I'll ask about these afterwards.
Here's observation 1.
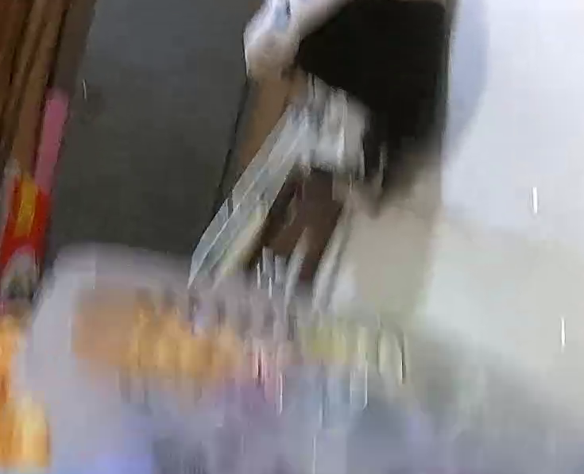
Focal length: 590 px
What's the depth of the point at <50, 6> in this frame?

about 2.30 m

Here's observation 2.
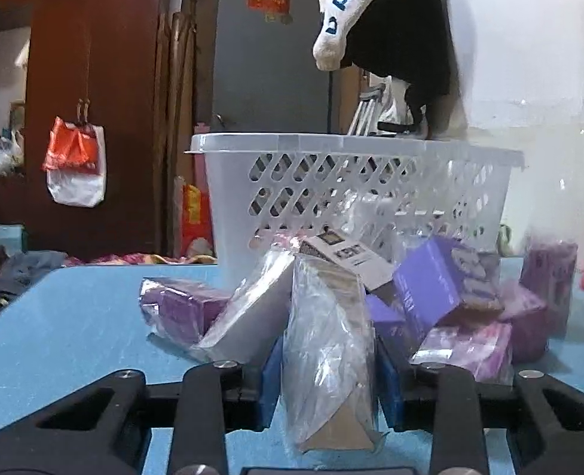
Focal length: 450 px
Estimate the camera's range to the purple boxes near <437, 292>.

about 0.21 m

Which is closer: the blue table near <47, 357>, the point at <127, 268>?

the blue table near <47, 357>

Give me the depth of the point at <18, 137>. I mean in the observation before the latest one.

about 2.28 m

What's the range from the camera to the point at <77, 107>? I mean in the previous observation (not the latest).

about 2.37 m

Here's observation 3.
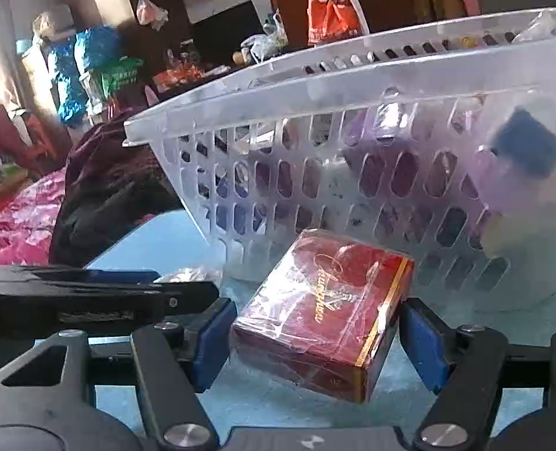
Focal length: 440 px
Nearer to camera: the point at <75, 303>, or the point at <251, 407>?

the point at <75, 303>

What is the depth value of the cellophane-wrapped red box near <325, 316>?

about 0.12 m

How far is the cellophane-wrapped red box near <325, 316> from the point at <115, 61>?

about 3.26 m

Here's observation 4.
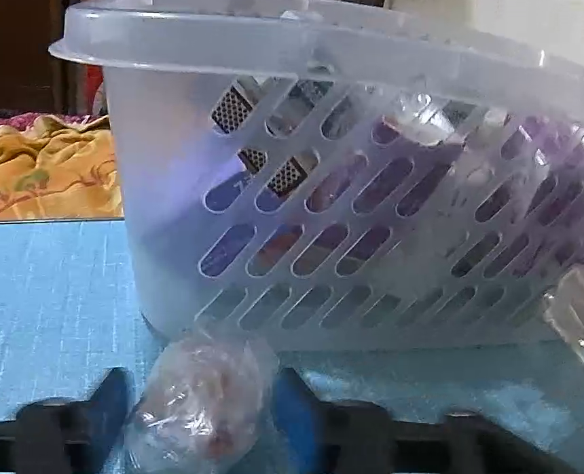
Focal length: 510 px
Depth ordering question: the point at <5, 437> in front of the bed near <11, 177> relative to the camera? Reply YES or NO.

YES

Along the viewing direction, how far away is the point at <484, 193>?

about 0.17 m

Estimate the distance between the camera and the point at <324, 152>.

about 0.15 m

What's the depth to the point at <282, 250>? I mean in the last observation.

about 0.17 m

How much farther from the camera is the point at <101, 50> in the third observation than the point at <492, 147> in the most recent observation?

2.65 m

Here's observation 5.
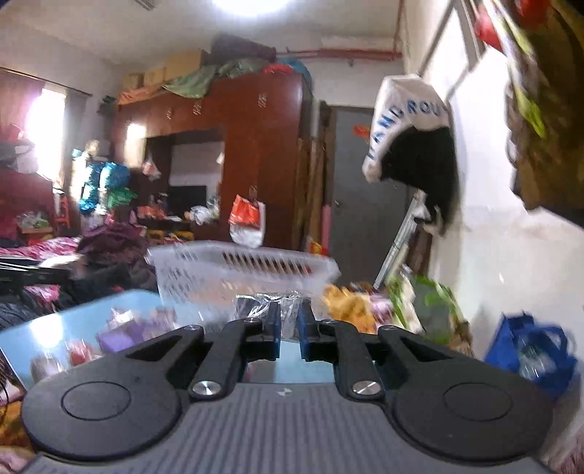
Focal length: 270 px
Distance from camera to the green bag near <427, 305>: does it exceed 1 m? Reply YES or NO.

NO

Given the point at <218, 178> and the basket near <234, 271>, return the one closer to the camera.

the basket near <234, 271>

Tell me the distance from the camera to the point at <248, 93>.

about 2.46 m

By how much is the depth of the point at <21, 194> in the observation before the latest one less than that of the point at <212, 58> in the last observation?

1.81 m

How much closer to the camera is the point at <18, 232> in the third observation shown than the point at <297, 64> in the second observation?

1.30 m

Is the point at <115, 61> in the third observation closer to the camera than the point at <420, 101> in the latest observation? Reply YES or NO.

NO

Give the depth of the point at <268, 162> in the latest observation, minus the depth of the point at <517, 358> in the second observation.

2.27 m

